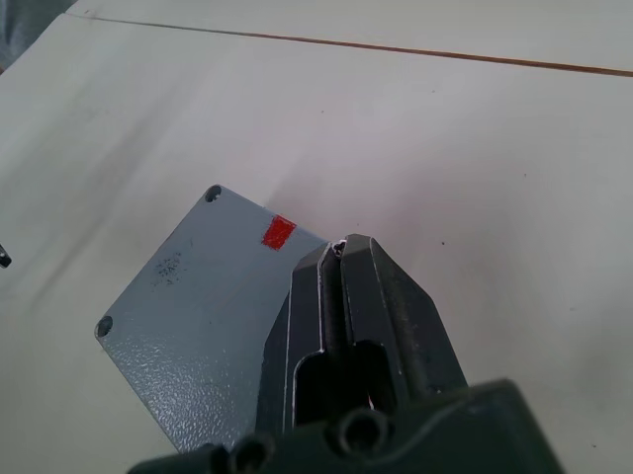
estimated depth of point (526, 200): 16.1 cm
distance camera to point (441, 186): 17.3 cm
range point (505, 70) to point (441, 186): 8.7 cm
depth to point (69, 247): 25.6 cm
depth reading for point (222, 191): 14.4 cm
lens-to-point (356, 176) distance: 18.7 cm
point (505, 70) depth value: 20.6 cm
